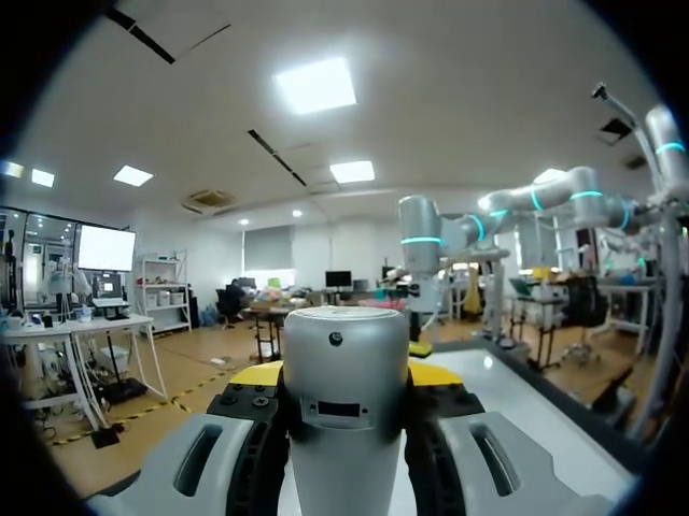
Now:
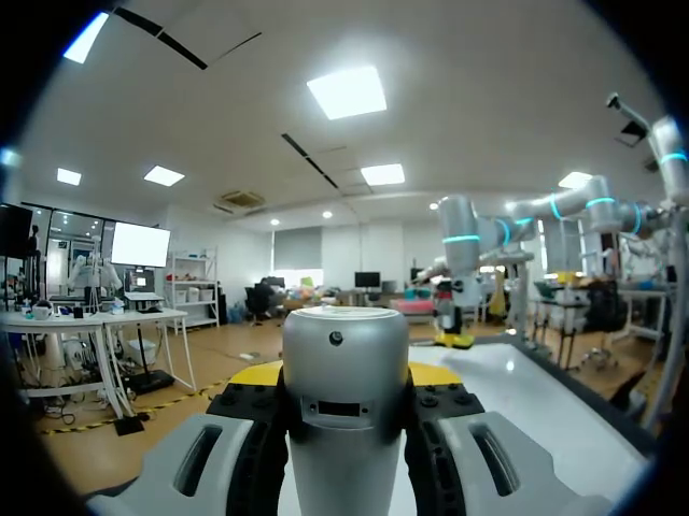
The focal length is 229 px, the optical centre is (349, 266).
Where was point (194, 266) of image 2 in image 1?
[164, 268]
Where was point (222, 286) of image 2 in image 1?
[193, 289]
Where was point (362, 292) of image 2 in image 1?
[333, 292]
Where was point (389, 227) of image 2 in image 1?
[359, 225]
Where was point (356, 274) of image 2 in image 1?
[327, 274]
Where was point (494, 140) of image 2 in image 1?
[468, 136]
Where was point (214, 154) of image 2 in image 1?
[182, 152]
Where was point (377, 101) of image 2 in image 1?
[346, 95]
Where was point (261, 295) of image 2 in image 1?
[232, 296]
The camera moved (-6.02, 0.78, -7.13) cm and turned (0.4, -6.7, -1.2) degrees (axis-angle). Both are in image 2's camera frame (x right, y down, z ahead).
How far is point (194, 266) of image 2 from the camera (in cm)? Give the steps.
Same point in image 1: (164, 268)
Lens distortion: too large to triangulate
Depth by eye ≈ 416.2 cm
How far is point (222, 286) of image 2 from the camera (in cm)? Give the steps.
Same point in image 1: (193, 289)
Lens distortion: too large to triangulate
Depth by eye ≈ 473.1 cm
